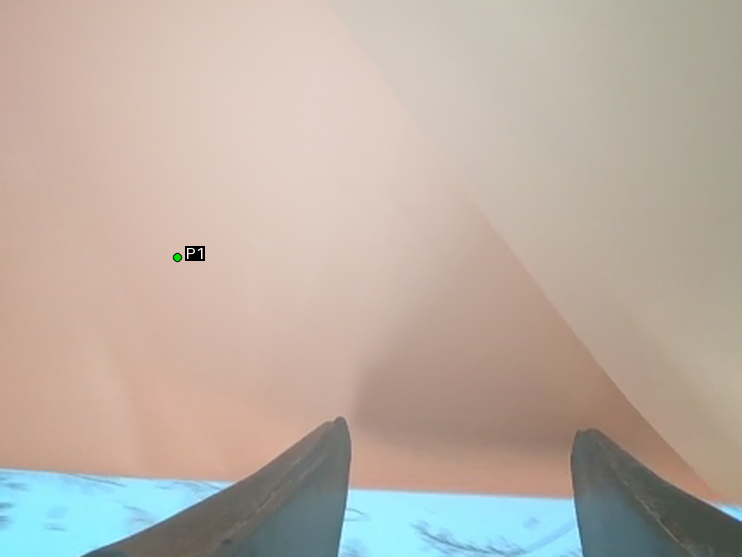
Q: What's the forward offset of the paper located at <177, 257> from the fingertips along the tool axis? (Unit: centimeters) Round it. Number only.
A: 5
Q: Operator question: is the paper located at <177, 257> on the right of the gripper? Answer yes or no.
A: No.
